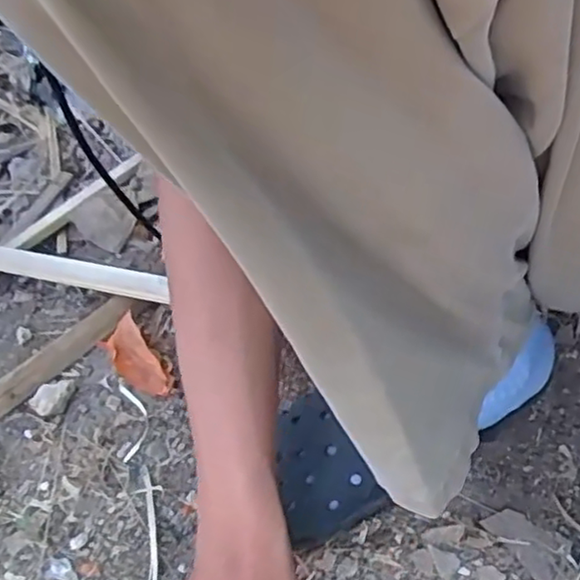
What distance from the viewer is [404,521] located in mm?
496

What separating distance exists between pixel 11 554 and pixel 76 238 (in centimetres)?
32.0

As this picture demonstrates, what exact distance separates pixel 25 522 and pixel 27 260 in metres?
0.236

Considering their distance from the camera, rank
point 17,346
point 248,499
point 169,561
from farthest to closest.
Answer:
point 17,346 > point 169,561 > point 248,499

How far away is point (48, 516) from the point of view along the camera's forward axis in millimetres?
519

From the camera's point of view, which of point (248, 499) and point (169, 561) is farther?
point (169, 561)

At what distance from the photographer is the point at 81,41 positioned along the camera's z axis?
0.477 feet

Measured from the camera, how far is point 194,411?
1.333ft

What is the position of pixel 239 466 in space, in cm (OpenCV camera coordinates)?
(-3.0, 10.8, 39.2)

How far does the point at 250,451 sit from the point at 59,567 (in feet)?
0.712

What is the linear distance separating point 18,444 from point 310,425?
255 mm

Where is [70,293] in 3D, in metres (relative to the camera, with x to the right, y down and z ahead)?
(-0.204, 0.011, 0.668)

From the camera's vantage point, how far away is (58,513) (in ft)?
1.710

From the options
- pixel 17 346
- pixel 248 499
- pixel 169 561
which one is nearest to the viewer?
pixel 248 499

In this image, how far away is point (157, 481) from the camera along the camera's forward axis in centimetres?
53.8

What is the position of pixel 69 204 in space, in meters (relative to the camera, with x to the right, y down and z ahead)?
(-0.218, -0.076, 0.732)

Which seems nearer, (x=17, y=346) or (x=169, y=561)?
(x=169, y=561)

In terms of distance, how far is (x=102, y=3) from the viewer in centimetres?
13.8

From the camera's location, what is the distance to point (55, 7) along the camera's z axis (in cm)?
13.7

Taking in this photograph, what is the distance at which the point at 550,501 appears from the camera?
501 mm

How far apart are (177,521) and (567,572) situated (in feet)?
1.022

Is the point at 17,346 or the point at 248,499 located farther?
the point at 17,346

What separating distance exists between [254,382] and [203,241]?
0.089 m
